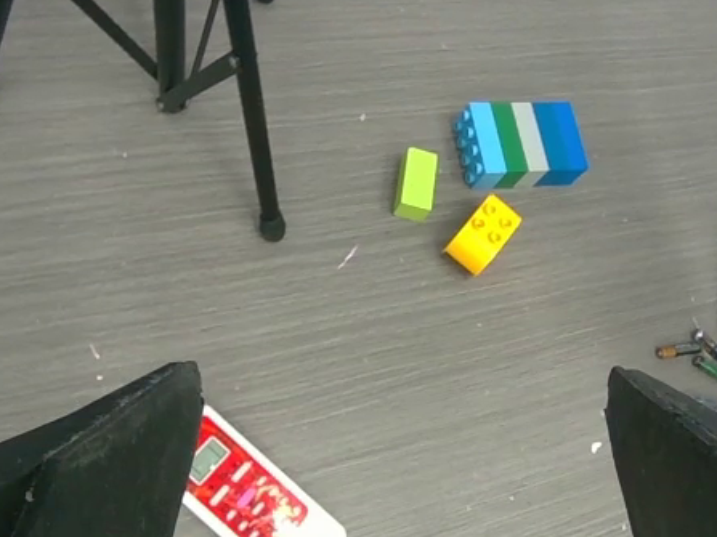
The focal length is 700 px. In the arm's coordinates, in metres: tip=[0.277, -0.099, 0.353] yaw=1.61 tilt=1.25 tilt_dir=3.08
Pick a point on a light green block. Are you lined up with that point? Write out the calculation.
Light green block: pixel (416, 186)
Going straight down, the gripper lands at: (256, 494)
Gap right in the image ≈ 0.103 m
Gap up in the image ≈ 0.229 m
Image right, in the arm's axes = (cos(yaw), sin(yaw)) = (cos(1.61), sin(1.61)) = (-0.039, 0.999)
Image up, in the arm's axes = (-sin(yaw), cos(yaw)) = (-0.999, -0.039)
Move = gap right × image right + gap up × image up = 0.103 × (-0.039, 0.999) + 0.229 × (-0.999, -0.039) = (-0.233, 0.094) m
Target = tip + move = (0.277, -0.099) + (-0.233, 0.094) = (0.044, -0.005) m
Distance to move = √((-0.233)² + 0.094²) = 0.251 m
Lined up (within 0.02 m)? 0.251 ≥ 0.02, so no
